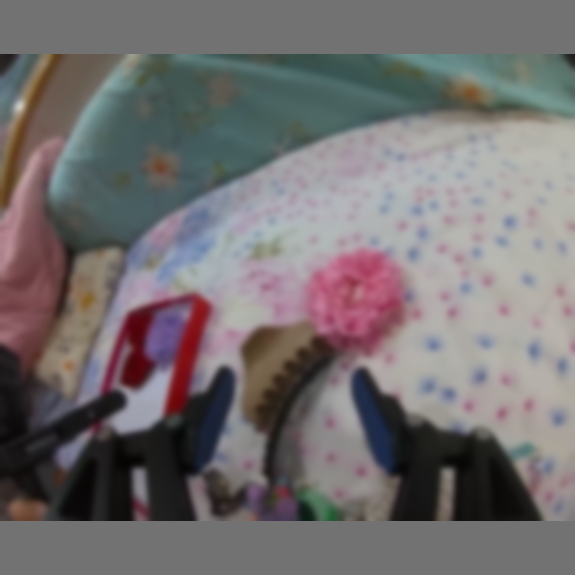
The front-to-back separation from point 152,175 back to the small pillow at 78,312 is 119 mm.
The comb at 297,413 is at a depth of 188 mm.
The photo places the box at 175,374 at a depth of 245 mm.
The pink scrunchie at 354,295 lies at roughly 188 mm from the camera.
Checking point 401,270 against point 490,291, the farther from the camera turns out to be point 401,270.
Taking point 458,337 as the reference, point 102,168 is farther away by 244 mm.
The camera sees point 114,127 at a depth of 324 mm.
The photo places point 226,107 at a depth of 321 mm.
